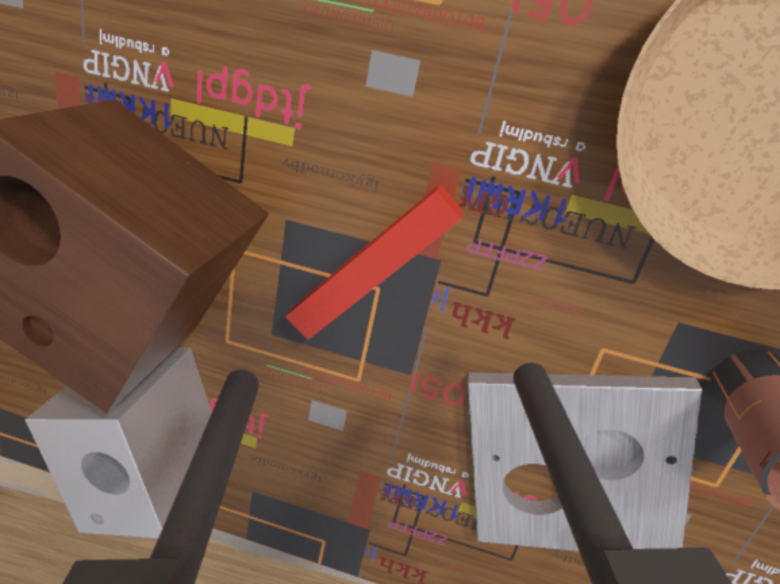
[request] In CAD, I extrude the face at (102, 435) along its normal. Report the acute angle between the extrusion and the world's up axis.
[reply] 0 degrees
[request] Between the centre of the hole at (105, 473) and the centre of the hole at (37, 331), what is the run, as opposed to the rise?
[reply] 85 millimetres
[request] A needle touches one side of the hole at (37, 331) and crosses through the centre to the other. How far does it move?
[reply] 15 millimetres
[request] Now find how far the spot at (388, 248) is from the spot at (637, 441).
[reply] 156 millimetres
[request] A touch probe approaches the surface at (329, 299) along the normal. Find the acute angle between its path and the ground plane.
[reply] 90 degrees
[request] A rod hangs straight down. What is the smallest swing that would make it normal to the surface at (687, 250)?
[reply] 70 degrees
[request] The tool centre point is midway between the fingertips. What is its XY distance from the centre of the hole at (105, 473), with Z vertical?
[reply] 172 millimetres
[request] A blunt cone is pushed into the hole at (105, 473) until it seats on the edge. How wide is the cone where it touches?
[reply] 27 millimetres
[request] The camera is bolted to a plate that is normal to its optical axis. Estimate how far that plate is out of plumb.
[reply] 62 degrees
